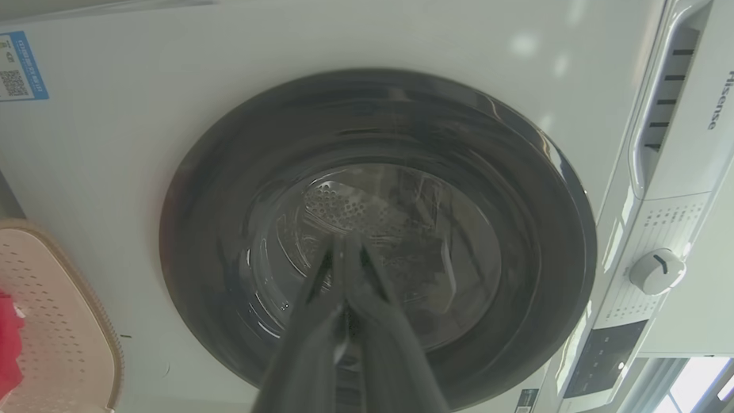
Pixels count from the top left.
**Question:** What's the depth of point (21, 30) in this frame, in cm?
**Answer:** About 36.2 cm.

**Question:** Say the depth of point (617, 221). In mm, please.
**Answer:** About 429 mm.

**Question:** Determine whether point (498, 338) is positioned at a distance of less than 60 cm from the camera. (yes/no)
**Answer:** Yes.

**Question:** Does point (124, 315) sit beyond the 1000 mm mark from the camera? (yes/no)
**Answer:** No.

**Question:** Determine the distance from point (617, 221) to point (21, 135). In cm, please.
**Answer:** About 67.6 cm.

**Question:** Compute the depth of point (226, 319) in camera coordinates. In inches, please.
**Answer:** About 18.5 in.

